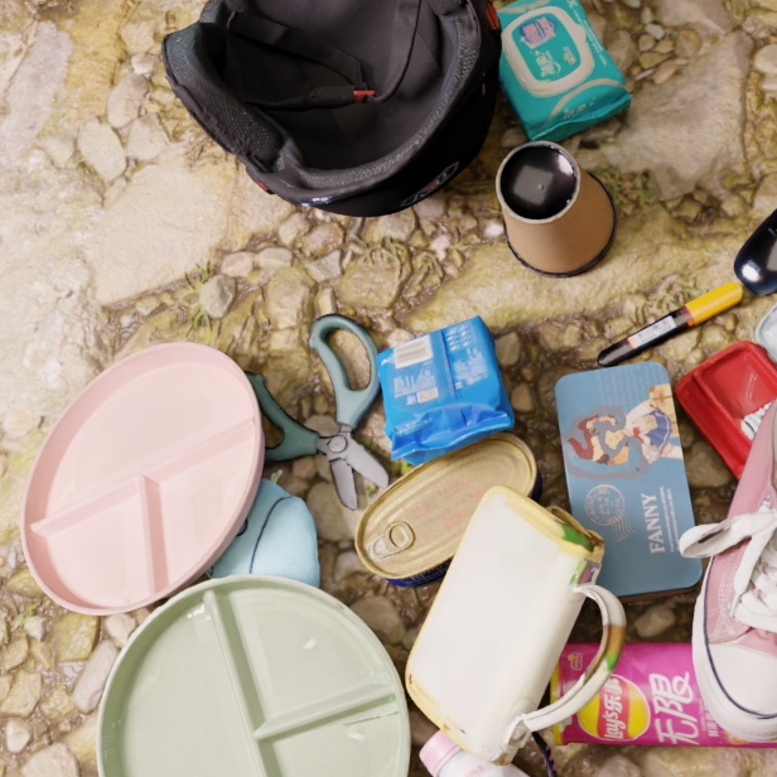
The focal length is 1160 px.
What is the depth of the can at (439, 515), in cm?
86.7
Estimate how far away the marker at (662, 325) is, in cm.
90.1
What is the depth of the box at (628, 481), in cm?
83.9
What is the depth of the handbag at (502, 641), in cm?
75.8
